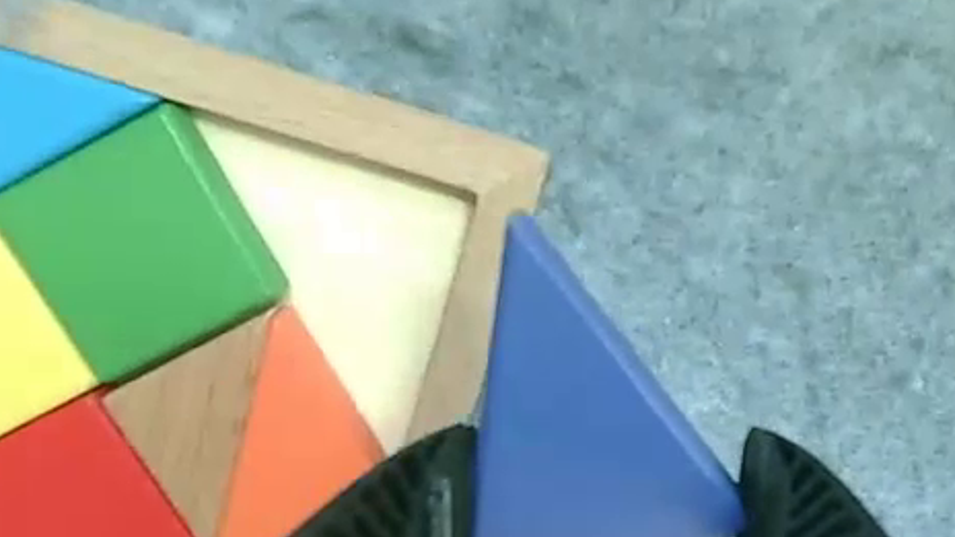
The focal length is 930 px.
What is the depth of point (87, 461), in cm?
16.1
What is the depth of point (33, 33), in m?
0.145
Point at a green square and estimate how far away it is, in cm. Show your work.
Pixel: (132, 231)
Edges: (78, 146), (195, 344)
Span in pixels = sqrt((195 - 78)^2 + (344 - 146)^2) = 230 px
Physical span ≈ 3.7 cm
Distance from the camera = focal length * physical span / span in pixels = 930 * 3.7 / 230 = 15.0 cm
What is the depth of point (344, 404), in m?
0.160
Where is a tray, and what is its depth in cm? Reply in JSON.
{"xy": [307, 118], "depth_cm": 15.0}
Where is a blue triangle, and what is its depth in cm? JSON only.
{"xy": [564, 404], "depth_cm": 10.7}
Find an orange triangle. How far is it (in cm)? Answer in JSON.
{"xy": [299, 437], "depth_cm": 16.1}
